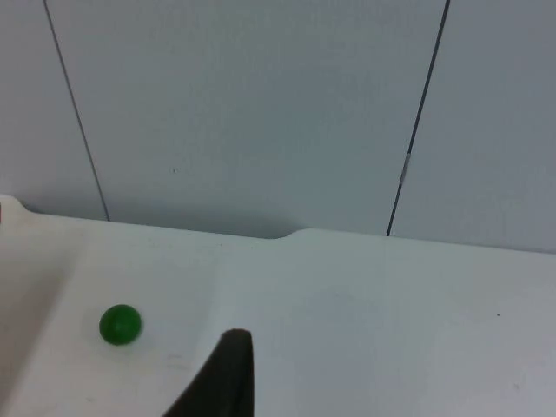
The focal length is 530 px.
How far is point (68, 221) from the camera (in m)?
0.738
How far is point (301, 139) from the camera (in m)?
0.626
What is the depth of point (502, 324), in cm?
63.5
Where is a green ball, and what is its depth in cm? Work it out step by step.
Location: (120, 325)
Opposite edges: (117, 305), (123, 344)
Span in pixels = sqrt((123 - 117)**2 + (344 - 305)**2) = 39 px
True span ~ 4.4 cm
Distance from the camera = focal length * true span / span in pixels = 530 * 4.4 / 39 = 59.8 cm
